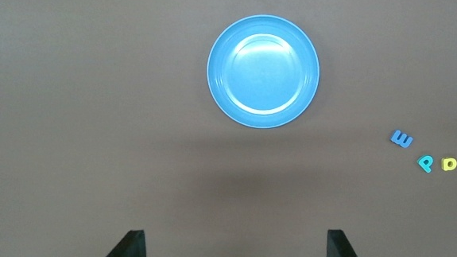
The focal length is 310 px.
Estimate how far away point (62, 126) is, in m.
0.587
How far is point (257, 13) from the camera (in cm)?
54.7
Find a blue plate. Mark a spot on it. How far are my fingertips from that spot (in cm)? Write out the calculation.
Where the fingertips would meet: at (237, 237), depth ≈ 16.4 cm
Blue plate: at (264, 65), depth ≈ 55.3 cm
Forward = object depth - fingertip depth = 55.3 - 16.4 = 38.9 cm
Right of the fingertips ≈ 2.4 cm
Down from the fingertips ≈ -16.0 cm
Straight-line distance = √(forward² + right² + down²) = √(38.9² + 2.4² + (-16.0)²) = 42.1 cm
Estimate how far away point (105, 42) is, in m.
0.560
